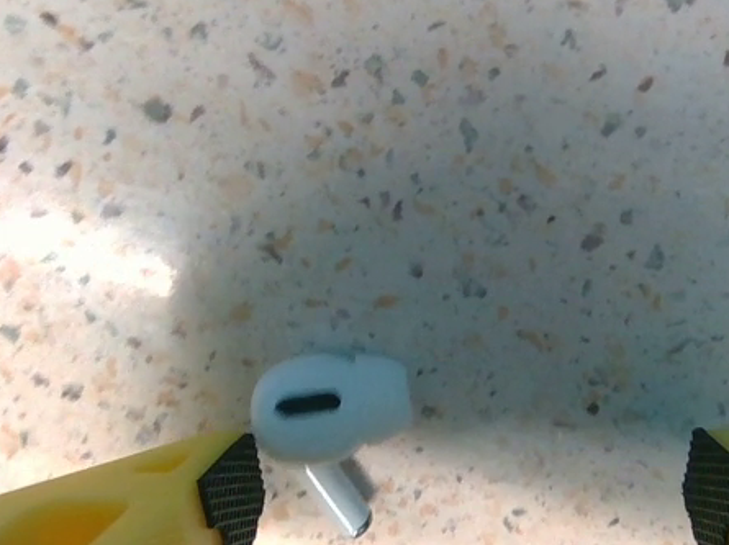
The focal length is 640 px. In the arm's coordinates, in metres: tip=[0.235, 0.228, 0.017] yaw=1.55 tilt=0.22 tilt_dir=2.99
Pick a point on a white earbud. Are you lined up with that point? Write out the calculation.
White earbud: pixel (320, 406)
Going straight down, the gripper lands at: (470, 434)
Gap right in the picture ≈ -0.021 m
Gap up in the picture ≈ 0.010 m
Picture right, in the arm's axes = (cos(yaw), sin(yaw)) = (cos(1.55), sin(1.55)) = (0.021, 1.000)
Picture up, in the arm's axes = (-sin(yaw), cos(yaw)) = (-1.000, 0.021)
Move = gap right * picture right + gap up * picture up = -0.021 * (0.021, 1.000) + 0.010 * (-1.000, 0.021) = (-0.010, -0.021) m
New position = tip + move = (0.235, 0.228) + (-0.010, -0.021) = (0.225, 0.207) m
Distance to move = sqrt((-0.010)^2 + (-0.021)^2) = 0.023 m
Lined up (within 0.02 m)? 0.023 >= 0.02, so no
